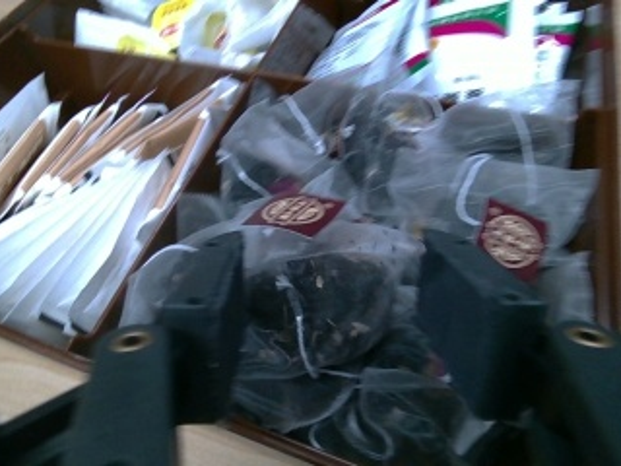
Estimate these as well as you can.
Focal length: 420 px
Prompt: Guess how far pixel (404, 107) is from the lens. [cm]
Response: 15.1 cm

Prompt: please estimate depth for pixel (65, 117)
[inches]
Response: 8.1 in

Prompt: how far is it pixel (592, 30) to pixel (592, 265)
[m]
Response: 0.112 m

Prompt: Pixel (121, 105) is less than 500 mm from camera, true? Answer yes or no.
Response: yes

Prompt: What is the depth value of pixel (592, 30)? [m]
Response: 0.171 m

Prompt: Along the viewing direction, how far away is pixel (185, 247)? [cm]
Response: 12.2 cm

